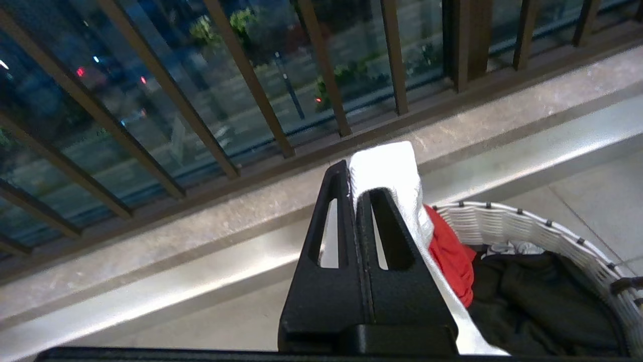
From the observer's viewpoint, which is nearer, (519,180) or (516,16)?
(516,16)

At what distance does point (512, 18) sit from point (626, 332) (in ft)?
1.892

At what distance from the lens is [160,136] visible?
658 millimetres

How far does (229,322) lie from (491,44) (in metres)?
0.925

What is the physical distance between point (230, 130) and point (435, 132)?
44.0cm

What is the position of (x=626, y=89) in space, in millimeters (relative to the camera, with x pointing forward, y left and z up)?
(653, -607, 191)

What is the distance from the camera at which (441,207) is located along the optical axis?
53.0cm

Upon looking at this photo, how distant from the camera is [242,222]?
0.715 metres

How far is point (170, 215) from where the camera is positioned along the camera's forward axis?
0.753 meters

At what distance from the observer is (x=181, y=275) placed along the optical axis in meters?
0.817

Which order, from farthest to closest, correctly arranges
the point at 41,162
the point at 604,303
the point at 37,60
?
the point at 41,162, the point at 37,60, the point at 604,303

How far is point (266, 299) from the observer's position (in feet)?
2.912

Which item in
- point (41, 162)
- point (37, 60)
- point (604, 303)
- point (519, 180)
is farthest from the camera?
point (519, 180)

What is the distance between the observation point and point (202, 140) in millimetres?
652

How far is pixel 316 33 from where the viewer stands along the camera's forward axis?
562 millimetres

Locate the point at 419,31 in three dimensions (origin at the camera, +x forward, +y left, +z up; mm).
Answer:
(638, -188, 298)

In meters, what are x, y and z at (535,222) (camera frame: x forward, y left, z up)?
(0.475, -0.310, -0.056)

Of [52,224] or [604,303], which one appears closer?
[604,303]

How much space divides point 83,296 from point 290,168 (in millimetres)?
559

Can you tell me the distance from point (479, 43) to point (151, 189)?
0.768 m

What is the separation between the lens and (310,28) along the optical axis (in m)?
0.554

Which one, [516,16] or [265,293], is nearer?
[516,16]

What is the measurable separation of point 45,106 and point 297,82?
446 mm
